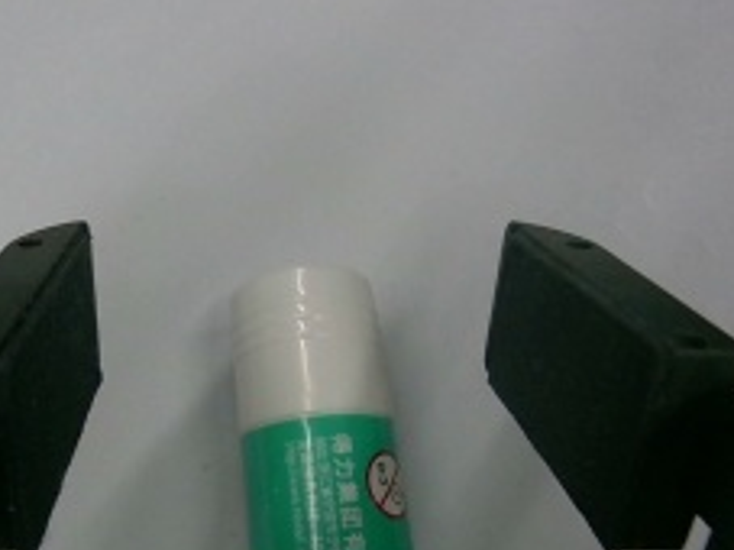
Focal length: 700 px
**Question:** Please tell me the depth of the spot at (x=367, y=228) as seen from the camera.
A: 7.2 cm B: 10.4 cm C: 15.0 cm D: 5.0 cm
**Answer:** C

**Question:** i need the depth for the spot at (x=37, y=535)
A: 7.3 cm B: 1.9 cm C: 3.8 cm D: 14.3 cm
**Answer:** A

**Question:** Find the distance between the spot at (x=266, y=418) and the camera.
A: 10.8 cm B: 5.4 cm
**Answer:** A

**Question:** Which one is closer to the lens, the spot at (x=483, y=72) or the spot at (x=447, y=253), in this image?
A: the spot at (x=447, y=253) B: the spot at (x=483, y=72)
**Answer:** A

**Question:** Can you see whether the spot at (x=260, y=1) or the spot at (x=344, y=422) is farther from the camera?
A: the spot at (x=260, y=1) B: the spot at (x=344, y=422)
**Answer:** A

